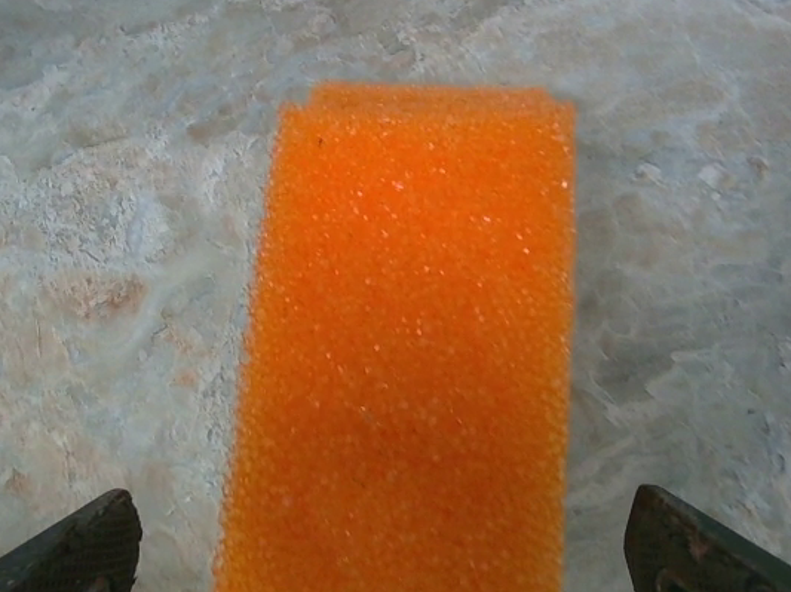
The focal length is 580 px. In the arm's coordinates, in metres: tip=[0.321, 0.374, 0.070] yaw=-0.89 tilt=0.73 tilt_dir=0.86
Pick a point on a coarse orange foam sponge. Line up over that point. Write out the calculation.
Coarse orange foam sponge: pixel (392, 515)
Where the gripper would land: (395, 512)
Gap right in the image ≈ -0.001 m
Gap up in the image ≈ -0.001 m
Image right, in the arm's axes = (cos(yaw), sin(yaw)) = (cos(-0.89), sin(-0.89)) = (0.629, -0.777)
Image up, in the arm's axes = (-sin(yaw), cos(yaw)) = (0.777, 0.629)
Move = gap right × image right + gap up × image up = -0.001 × (0.629, -0.777) + (-0.001) × (0.777, 0.629) = (-0.001, 0.000) m
Target = tip + move = (0.321, 0.374) + (-0.001, 0.000) = (0.320, 0.374) m
Distance to move = √((-0.001)² + 0.000²) = 0.001 m
Already lined up (within 0.02 m)? 0.001 < 0.02, so yes
